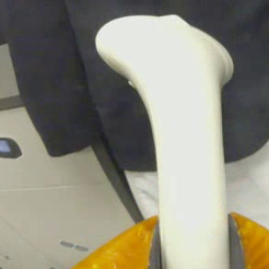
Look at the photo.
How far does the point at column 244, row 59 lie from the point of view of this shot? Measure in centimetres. Approx. 24.3 centimetres
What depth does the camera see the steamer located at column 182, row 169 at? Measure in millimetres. Approx. 131 millimetres
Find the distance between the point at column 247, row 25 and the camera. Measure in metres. Approx. 0.226 metres
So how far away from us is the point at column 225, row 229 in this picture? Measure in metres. Approx. 0.120 metres
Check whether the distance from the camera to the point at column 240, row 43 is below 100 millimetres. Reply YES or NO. NO
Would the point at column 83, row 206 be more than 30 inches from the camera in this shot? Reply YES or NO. NO
